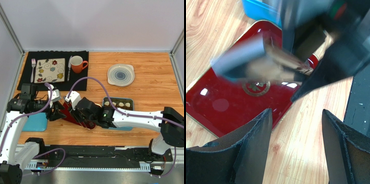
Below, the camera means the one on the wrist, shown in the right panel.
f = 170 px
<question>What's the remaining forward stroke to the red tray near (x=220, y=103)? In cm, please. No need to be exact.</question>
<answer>10 cm from the fingertips.</answer>
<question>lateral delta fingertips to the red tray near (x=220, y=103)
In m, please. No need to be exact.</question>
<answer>0.15 m to the left, approximately.</answer>
